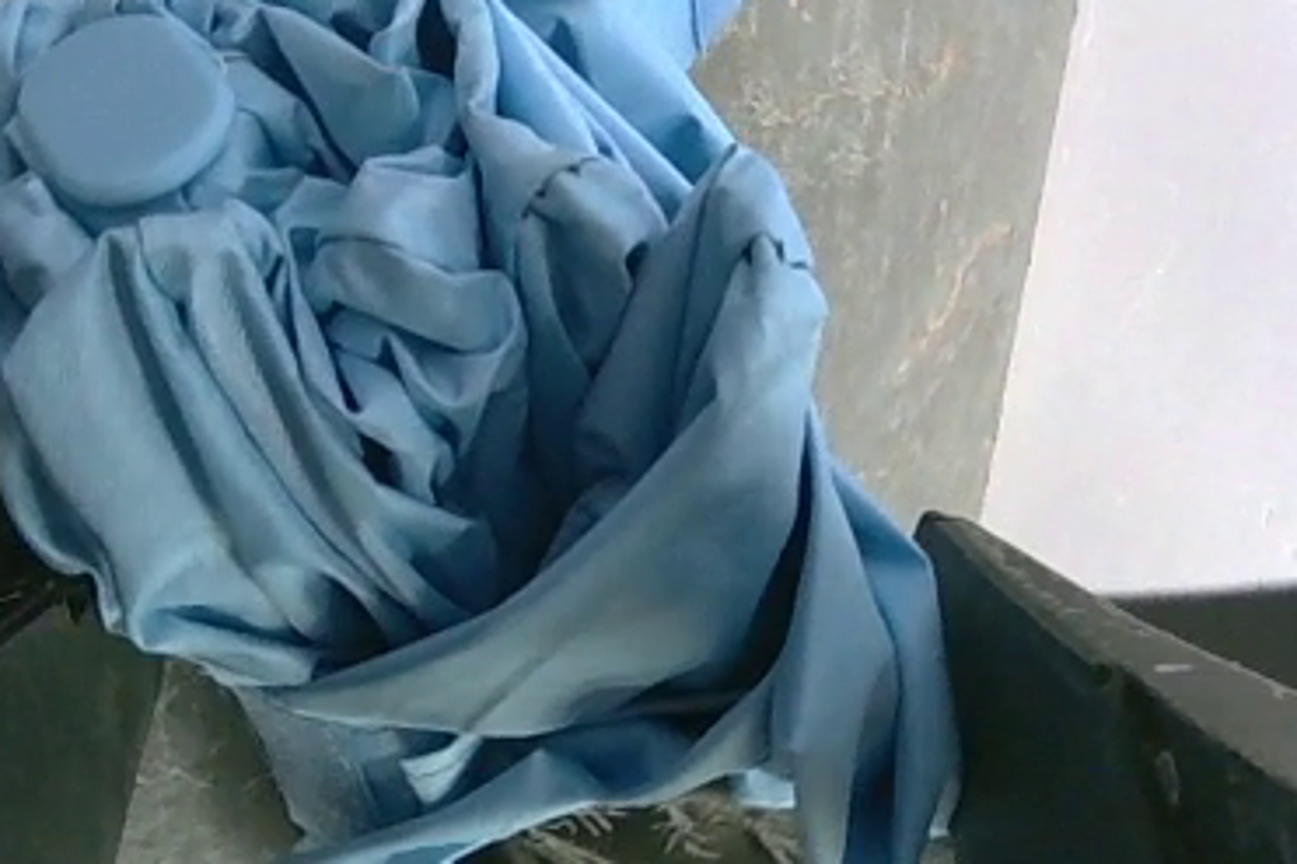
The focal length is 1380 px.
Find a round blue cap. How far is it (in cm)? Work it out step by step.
Pixel: (127, 103)
Endpoints: (49, 182), (195, 36)
Size in the image = √((195 - 49)² + (182 - 36)²) = 206 px
Real size ≈ 1.6 cm
Distance = focal length · real size / size in the image = 1380 · 1.6 / 206 = 10.7 cm
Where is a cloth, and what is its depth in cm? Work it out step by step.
Pixel: (407, 418)
Endpoints: (16, 517), (813, 351)
Size in the image = √((813 - 16)² + (517 - 351)²) = 814 px
Real size ≈ 6.3 cm
Distance = focal length · real size / size in the image = 1380 · 6.3 / 814 = 10.7 cm
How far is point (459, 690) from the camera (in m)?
0.108
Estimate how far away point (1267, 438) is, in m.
0.683
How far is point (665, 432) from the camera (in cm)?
10.4
